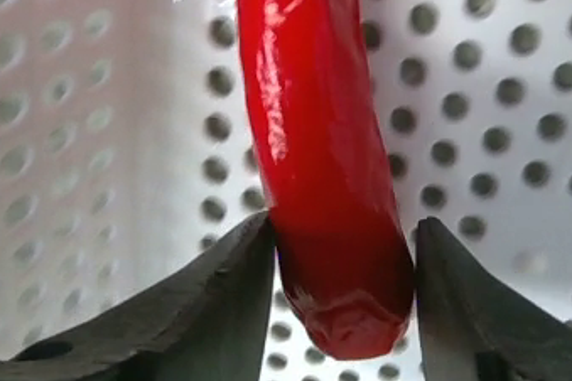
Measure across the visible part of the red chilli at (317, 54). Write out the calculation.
True span: about 2.2 cm
Opposite edges: (242, 61), (363, 50)
Span in the image = sqrt((363 - 242)^2 + (61 - 50)^2) = 121 px
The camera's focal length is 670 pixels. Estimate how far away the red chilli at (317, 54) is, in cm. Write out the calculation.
Depth = focal length * true span / span in the image = 670 * 2.2 / 121 = 12.2 cm
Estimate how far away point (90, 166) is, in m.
0.15
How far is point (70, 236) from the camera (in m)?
0.15
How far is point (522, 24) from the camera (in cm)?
13.5
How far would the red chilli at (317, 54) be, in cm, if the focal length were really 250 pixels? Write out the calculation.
Depth = focal length * true span / span in the image = 250 * 2.2 / 121 = 4.5 cm
